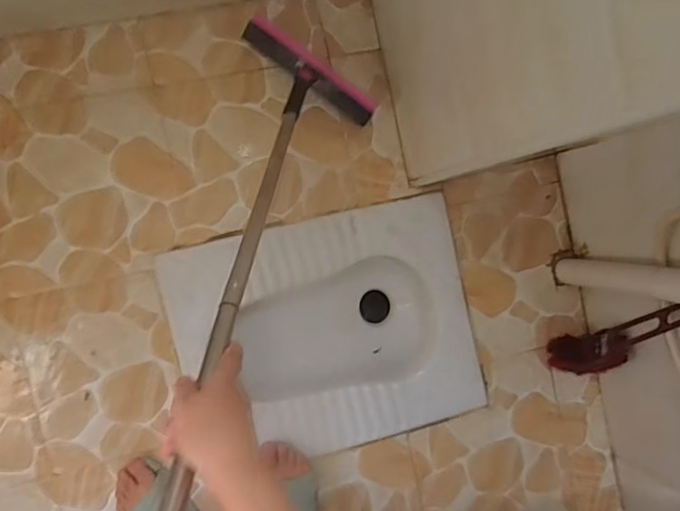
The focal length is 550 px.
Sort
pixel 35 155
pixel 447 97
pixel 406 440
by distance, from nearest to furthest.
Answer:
pixel 447 97, pixel 35 155, pixel 406 440

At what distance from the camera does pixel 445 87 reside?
2.440 feet

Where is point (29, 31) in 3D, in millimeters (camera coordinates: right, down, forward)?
(-510, -367, 905)

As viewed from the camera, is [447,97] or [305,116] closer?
[447,97]

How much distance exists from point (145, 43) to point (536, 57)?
65.7cm

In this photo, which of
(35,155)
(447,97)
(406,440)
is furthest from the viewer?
(406,440)

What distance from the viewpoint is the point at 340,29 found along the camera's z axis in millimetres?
962

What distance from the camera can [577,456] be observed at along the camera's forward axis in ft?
3.428

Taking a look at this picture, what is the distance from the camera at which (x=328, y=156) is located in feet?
3.159

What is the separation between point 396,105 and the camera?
97.2cm

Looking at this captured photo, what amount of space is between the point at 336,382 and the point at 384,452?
178 millimetres

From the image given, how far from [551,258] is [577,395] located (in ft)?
0.873

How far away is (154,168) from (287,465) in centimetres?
54.8

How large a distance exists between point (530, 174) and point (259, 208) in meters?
0.593

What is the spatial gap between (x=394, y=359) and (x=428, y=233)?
27.9cm

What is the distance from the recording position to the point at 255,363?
1.088 metres

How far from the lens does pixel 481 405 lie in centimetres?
102.0

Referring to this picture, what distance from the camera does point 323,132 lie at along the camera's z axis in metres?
0.958

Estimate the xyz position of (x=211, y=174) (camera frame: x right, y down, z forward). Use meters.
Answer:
(-0.218, -0.136, 0.934)

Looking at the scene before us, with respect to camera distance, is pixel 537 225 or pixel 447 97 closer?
pixel 447 97

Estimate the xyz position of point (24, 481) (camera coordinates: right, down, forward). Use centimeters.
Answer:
(-51.9, 37.1, 90.8)

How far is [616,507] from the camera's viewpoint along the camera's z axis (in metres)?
1.053

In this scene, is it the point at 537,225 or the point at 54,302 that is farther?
the point at 537,225
